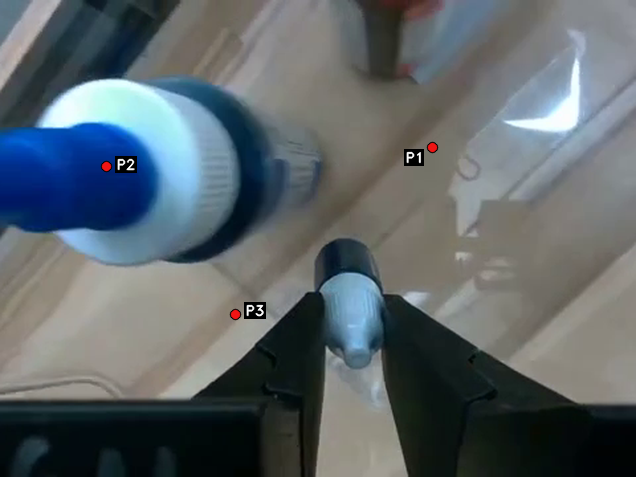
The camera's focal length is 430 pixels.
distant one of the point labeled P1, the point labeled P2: the point labeled P1
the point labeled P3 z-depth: 169 millimeters
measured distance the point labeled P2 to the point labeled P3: 124 millimeters
